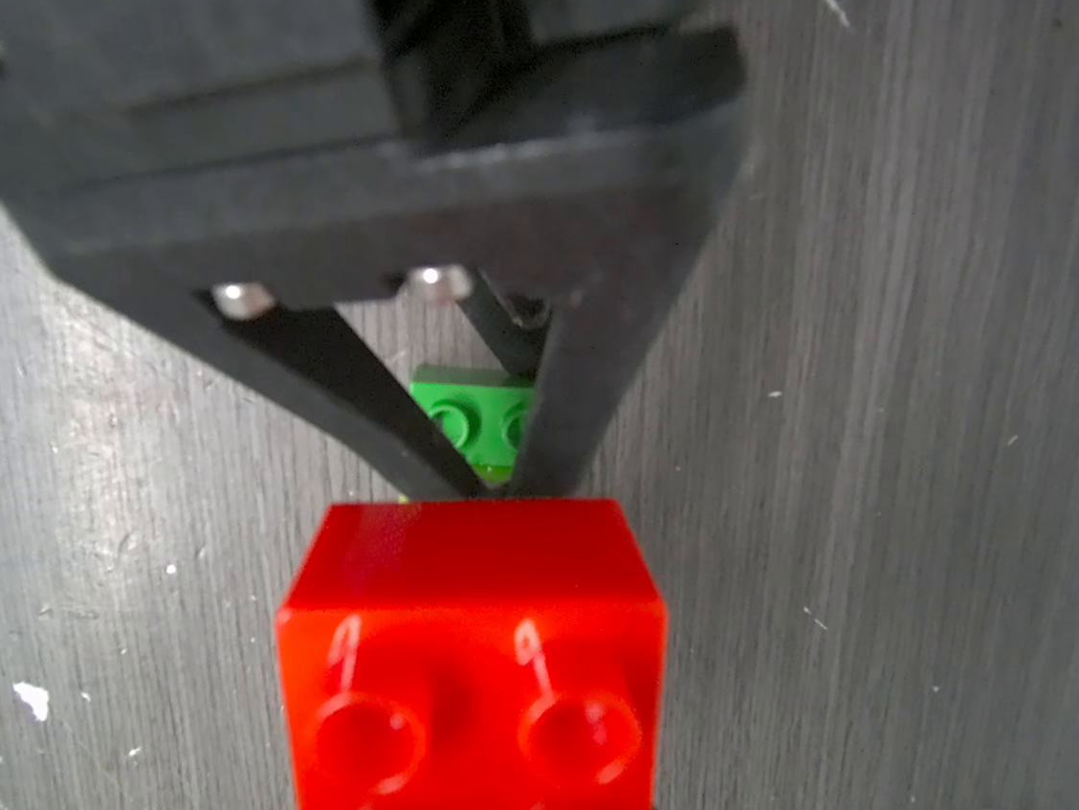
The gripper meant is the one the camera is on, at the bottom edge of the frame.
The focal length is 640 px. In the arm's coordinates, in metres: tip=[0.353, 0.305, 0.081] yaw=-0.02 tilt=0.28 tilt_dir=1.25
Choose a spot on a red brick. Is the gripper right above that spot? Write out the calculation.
Red brick: pixel (472, 691)
Going straight down, the gripper lands at: (484, 574)
Error right in the image ≈ -0.006 m
Error up in the image ≈ 0.035 m (measured in the arm's xy plane; from this camera angle, the point appears below the landing spot)
Image right, in the arm's axes = (cos(yaw), sin(yaw)) = (cos(-0.02), sin(-0.02)) = (1.000, -0.020)
Image up, in the arm's axes = (-sin(yaw), cos(yaw)) = (0.020, 1.000)
Move = error right · image right + error up · image up = -0.006 · (1.000, -0.020) + 0.035 · (0.020, 1.000) = (-0.005, 0.035) m
Goal = tip + move = (0.353, 0.305) + (-0.005, 0.035) = (0.348, 0.340) m
Length of the move = √((-0.005)² + 0.035²) = 0.035 m
Lined up (within 0.02 m)? 0.035 ≥ 0.02, so no
